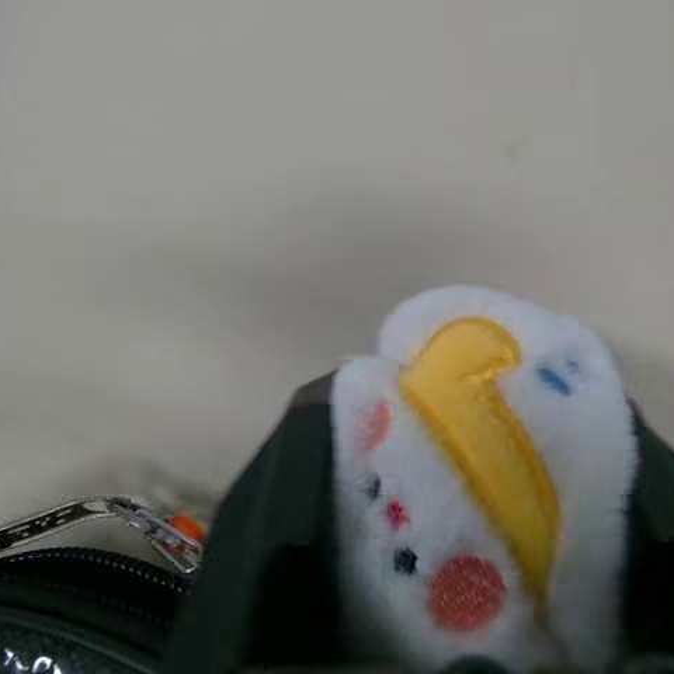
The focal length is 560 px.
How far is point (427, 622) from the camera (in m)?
0.061
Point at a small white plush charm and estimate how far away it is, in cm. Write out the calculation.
Location: (476, 465)
Edges: (334, 478), (632, 478)
Apparent span = 632 − 334 = 298 px
True span ≈ 3.6 cm
Distance = focal length × true span ÷ apparent span = 560 × 3.6 ÷ 298 = 6.8 cm
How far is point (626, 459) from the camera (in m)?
0.065
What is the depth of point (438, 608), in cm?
6.0
